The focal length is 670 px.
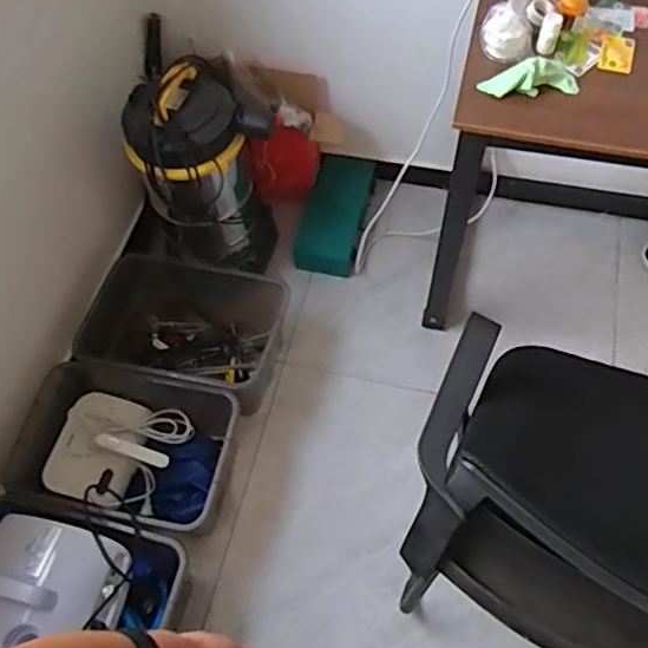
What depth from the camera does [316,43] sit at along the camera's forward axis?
5.824 ft

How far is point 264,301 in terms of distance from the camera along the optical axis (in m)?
1.73

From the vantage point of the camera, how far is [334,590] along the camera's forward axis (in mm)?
1386

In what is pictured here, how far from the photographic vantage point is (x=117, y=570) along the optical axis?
3.949 ft

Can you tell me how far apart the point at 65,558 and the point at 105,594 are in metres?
0.10

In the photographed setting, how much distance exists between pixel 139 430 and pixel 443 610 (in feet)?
2.44

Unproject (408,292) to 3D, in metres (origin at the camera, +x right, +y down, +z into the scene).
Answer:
(0.217, -0.082, 1.703)

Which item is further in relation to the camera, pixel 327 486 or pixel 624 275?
pixel 624 275

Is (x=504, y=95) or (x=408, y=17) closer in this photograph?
(x=504, y=95)

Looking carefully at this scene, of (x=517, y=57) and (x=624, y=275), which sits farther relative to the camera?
(x=624, y=275)

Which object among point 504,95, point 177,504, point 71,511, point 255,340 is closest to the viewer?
point 504,95

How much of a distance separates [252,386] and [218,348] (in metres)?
0.23

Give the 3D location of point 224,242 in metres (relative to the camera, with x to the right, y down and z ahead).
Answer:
(-0.241, -0.198, 1.616)

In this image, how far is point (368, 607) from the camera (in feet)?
4.46

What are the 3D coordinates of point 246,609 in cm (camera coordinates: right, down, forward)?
(-16.4, 60.2, 141.0)

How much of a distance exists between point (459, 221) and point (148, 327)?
0.84m

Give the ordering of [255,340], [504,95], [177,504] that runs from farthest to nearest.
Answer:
1. [255,340]
2. [177,504]
3. [504,95]

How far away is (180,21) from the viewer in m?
1.61

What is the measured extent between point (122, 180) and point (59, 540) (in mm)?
951

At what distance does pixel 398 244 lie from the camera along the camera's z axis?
70.44 inches

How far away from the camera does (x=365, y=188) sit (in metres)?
1.85

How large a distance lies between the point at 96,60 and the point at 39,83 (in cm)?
15.3

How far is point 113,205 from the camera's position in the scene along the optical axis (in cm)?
178.6
